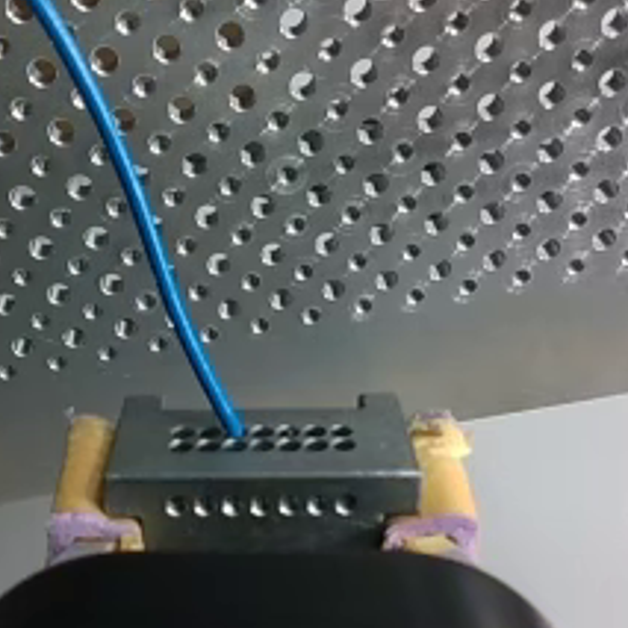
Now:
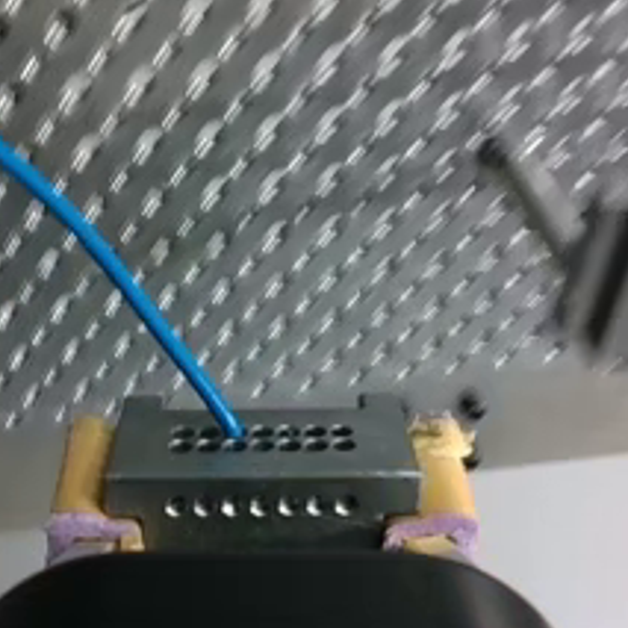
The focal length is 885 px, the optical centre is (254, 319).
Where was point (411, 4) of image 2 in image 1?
out of view
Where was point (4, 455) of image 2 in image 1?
[346, 350]
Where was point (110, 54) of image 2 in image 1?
out of view
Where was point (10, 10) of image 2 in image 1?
out of view
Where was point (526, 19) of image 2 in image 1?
out of view
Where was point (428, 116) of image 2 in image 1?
out of view
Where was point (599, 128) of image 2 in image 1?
out of view
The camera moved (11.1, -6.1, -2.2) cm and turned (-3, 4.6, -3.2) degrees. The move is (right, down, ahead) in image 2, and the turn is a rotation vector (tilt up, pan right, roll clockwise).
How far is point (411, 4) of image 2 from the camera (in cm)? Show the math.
In image 1: out of view, so can't triangulate
Estimated depth ≈ 26.6 cm
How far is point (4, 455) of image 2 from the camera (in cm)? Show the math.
In image 1: (346, 350)
Lens distortion: small
Corrected for the turn = (346, 350) rotated by (3, -4.6, 3.2) degrees = (274, 307)
Disparity in x = 274 − 4 = 270 px
Pixels from centre = 274 − 254 = 20 px
Depth = (focal length × move right − pixels from centre × move ahead) ÷ disparity = (885 × 11.1 − 20 × (-2.2)) ÷ 270 = (9823.5 − (-44)) ÷ 270 = 9867.5 ÷ 270 = 36.5 cm
